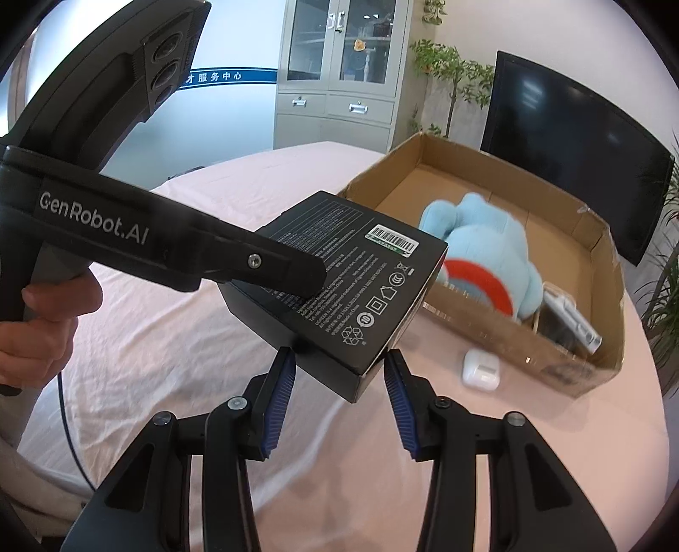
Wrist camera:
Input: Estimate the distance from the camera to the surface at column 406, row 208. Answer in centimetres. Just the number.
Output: 40.0
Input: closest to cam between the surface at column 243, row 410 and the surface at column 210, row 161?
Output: surface at column 243, row 410
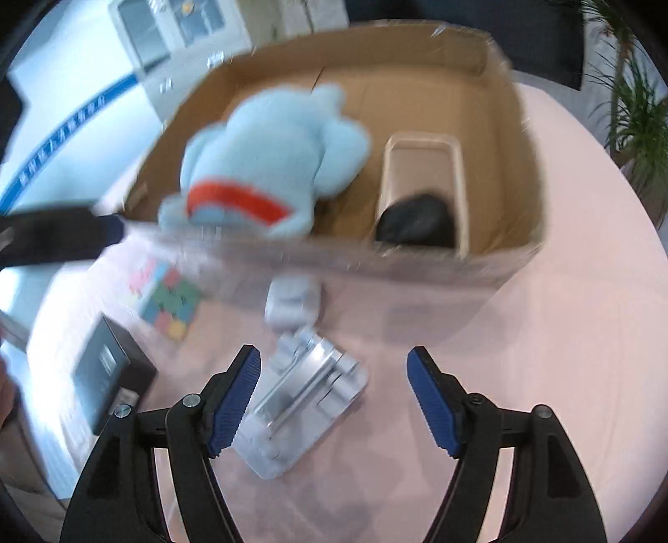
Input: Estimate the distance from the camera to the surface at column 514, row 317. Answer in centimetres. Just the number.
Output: 16.1
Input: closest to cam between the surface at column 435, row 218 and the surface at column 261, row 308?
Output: surface at column 435, row 218
